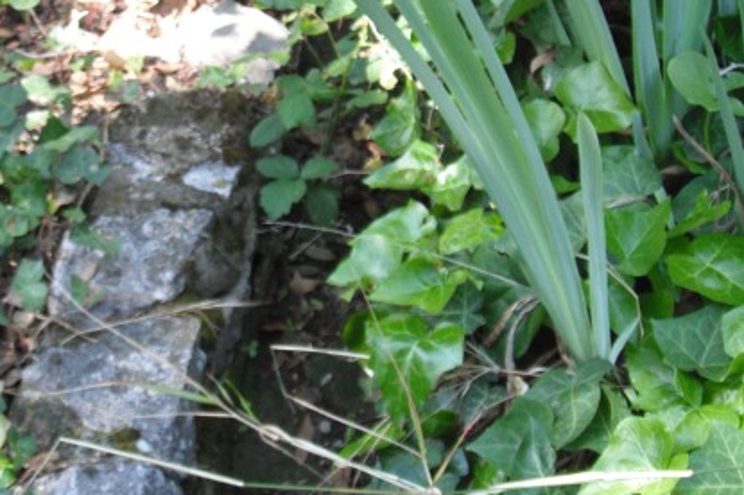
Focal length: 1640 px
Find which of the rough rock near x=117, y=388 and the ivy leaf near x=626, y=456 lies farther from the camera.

That would be the rough rock.

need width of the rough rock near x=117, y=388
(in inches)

About 4.3in across.

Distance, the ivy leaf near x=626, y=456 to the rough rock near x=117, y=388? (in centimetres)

About 51.1cm.

